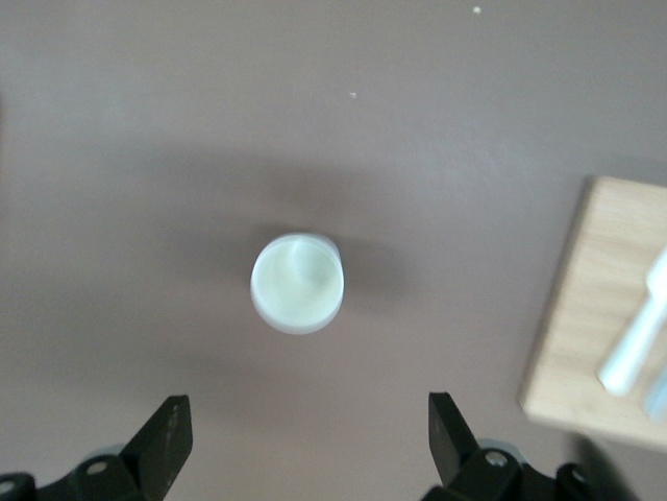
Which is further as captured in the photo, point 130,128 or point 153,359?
point 153,359

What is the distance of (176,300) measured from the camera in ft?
1.403

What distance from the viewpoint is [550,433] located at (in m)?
0.411

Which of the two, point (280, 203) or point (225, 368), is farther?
point (225, 368)

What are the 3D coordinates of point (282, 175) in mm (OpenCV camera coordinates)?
(-52, -74, 391)

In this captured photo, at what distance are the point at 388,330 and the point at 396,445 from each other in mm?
131

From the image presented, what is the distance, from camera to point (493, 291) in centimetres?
39.0

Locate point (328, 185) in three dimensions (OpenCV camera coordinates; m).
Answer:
(-0.007, -0.064, 0.388)

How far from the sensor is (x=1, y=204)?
16.89 inches

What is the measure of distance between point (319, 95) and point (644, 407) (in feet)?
1.425

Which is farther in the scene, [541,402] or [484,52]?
[541,402]

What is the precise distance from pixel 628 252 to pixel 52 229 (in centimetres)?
57.5

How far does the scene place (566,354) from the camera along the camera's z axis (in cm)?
38.8

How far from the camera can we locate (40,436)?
48.0 centimetres

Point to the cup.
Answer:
(297, 283)

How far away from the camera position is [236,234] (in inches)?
16.03

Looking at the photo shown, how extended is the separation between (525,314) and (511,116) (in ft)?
0.615

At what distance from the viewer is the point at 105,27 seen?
383mm
